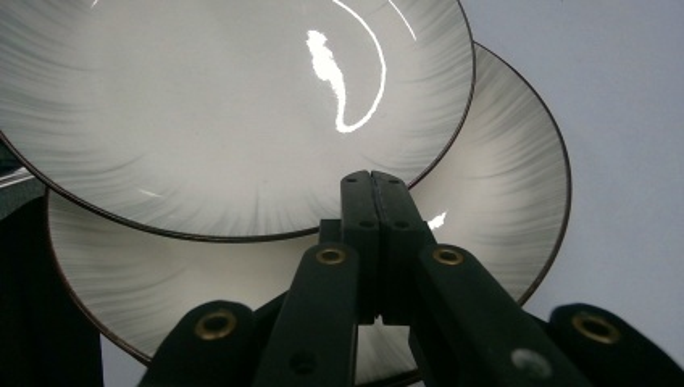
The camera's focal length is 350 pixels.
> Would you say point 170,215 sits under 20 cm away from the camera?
Yes.
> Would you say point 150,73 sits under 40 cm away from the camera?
Yes.
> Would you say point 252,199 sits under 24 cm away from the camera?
Yes.
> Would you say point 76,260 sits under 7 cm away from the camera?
No.
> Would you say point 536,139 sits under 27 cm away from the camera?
Yes.
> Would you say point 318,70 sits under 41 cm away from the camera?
Yes.
